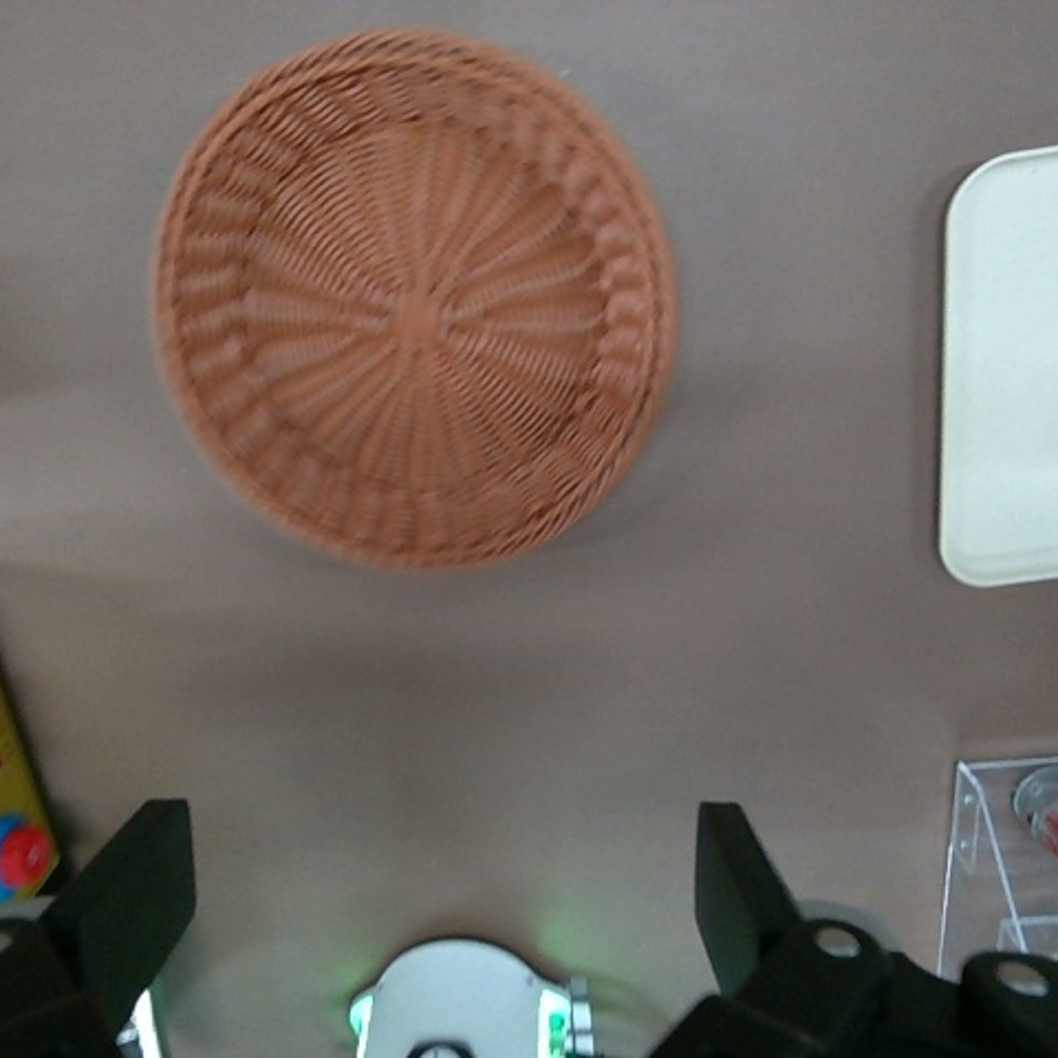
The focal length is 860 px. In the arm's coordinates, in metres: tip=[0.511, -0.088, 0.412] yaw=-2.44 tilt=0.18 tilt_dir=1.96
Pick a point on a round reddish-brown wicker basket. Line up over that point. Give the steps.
Round reddish-brown wicker basket: at (417, 281)
Going straight down, the gripper lands at: (525, 417)
Error right in the image ≈ -0.064 m
Error up in the image ≈ 0.083 m
Image right, in the arm's axes = (cos(yaw), sin(yaw)) = (cos(-2.44), sin(-2.44)) = (-0.764, -0.645)
Image up, in the arm's axes = (-sin(yaw), cos(yaw)) = (0.645, -0.764)
Move = error right · image right + error up · image up = -0.064 · (-0.764, -0.645) + 0.083 · (0.645, -0.764) = (0.102, -0.022) m
New position = tip + move = (0.511, -0.088) + (0.102, -0.022) = (0.613, -0.110) m
Length of the move = √(0.102² + (-0.022)²) = 0.104 m
Lined up to begin with (within 0.02 m)? 0.104 ≥ 0.02, so no
